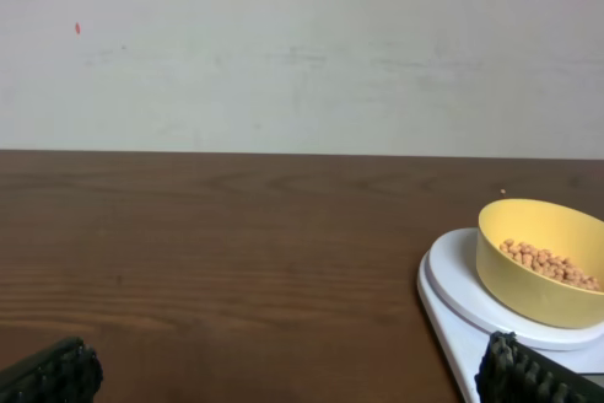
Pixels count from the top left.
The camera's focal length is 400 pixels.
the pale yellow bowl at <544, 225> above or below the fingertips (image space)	above
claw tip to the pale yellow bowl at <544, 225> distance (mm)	336
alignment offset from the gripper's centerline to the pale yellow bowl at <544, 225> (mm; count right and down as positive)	[220, 83]
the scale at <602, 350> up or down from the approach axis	down
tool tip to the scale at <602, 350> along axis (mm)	145
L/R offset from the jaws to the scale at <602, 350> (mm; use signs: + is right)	224
